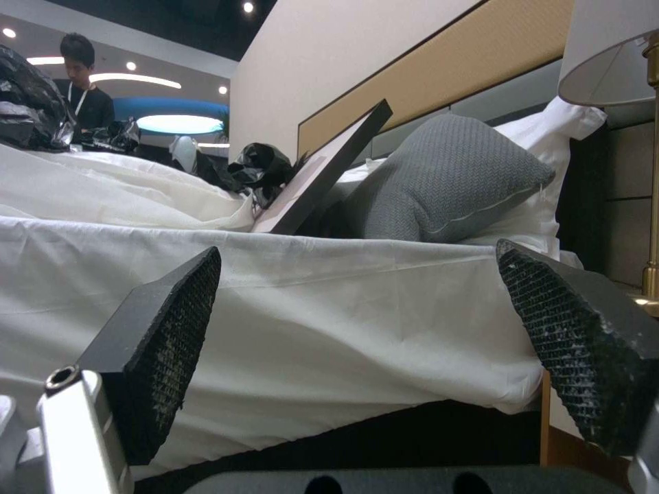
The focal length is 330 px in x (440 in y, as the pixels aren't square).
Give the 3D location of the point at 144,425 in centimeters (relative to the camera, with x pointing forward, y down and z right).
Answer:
(8.0, 3.2, -4.5)

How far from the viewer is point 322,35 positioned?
7.101ft

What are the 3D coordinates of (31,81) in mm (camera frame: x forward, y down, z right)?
(584, -216, -523)

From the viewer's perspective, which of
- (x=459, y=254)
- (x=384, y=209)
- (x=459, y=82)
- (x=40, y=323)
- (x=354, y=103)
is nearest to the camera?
(x=40, y=323)

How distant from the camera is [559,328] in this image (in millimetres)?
92

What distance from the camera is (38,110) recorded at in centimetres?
56.0

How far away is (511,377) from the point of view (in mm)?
501

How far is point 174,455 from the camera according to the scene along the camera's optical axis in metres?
0.362

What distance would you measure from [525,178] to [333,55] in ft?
5.293

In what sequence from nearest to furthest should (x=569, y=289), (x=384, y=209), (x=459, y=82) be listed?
(x=569, y=289)
(x=384, y=209)
(x=459, y=82)

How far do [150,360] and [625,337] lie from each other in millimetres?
110

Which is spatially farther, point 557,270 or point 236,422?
point 236,422

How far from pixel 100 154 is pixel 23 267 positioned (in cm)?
42.9

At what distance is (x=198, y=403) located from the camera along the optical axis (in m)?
0.364

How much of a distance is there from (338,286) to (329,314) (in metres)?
0.027

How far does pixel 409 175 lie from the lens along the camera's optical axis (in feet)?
2.320

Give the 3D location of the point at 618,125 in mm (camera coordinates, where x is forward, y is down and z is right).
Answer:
(794, -214, 682)

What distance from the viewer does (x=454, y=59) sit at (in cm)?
126.8

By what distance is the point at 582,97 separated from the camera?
0.715 m

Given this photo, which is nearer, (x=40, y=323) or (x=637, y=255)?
(x=40, y=323)

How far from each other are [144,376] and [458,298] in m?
0.457

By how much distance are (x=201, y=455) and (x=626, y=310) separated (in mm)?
400

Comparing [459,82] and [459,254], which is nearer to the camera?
[459,254]
